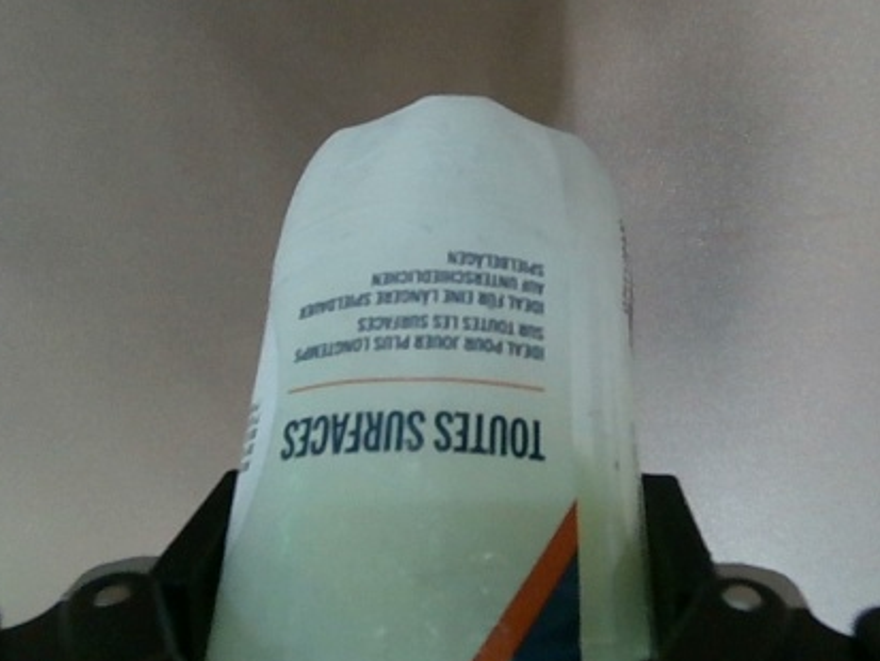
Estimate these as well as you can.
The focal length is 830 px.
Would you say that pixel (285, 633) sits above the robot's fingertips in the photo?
no
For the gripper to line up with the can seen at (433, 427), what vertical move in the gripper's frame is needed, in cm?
4.0 centimeters up
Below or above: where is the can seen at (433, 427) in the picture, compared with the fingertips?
above
